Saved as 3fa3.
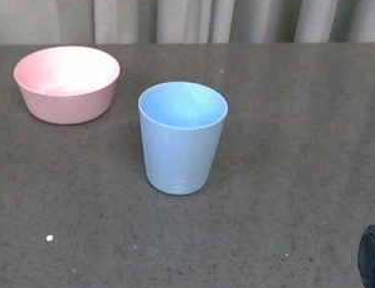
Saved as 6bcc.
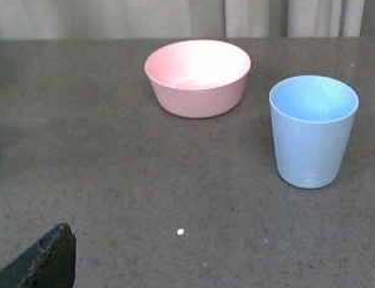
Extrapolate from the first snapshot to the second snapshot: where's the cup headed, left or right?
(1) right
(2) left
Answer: 1
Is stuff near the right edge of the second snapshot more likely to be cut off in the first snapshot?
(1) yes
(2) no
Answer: 2
